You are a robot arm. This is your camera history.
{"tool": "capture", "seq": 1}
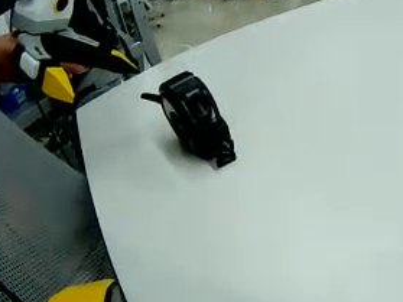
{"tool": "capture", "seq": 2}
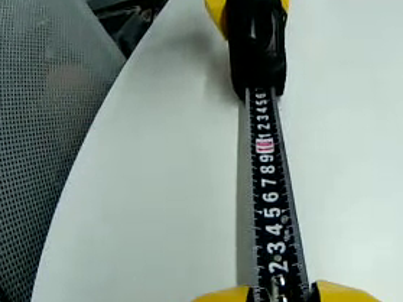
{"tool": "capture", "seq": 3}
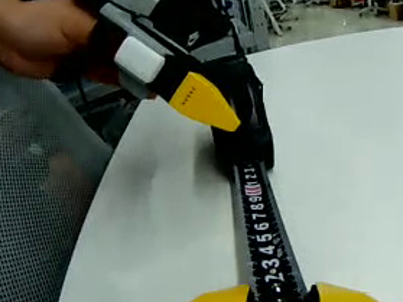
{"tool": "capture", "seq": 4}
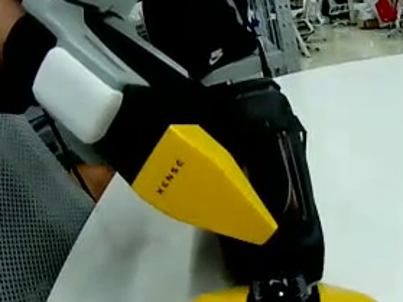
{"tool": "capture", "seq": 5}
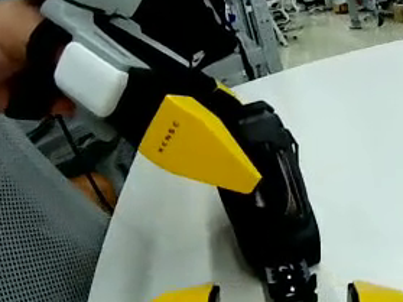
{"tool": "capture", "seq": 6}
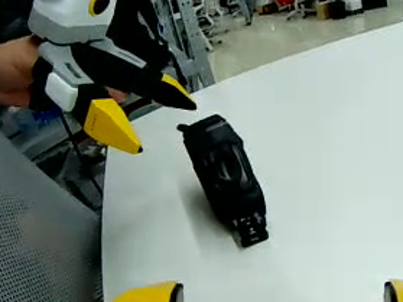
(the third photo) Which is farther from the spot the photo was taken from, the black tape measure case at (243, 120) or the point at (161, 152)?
The point at (161, 152)

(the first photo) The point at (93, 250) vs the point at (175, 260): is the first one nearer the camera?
No

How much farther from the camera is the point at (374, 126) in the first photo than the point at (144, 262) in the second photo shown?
133 millimeters

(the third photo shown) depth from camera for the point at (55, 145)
299 millimeters

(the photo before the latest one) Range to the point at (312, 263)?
156 millimeters

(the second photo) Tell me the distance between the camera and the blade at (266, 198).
161 millimeters

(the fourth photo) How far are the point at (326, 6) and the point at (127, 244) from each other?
6153 millimeters

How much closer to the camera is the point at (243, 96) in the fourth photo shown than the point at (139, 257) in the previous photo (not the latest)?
98 millimeters

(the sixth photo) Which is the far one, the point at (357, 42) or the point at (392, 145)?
The point at (357, 42)

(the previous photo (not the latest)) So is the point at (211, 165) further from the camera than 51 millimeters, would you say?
Yes

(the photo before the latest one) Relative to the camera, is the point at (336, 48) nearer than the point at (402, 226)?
No

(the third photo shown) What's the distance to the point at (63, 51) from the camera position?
227 millimeters

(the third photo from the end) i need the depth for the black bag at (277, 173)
114 millimeters

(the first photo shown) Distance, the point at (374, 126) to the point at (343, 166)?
75 millimeters

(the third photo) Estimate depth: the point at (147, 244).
212 millimeters

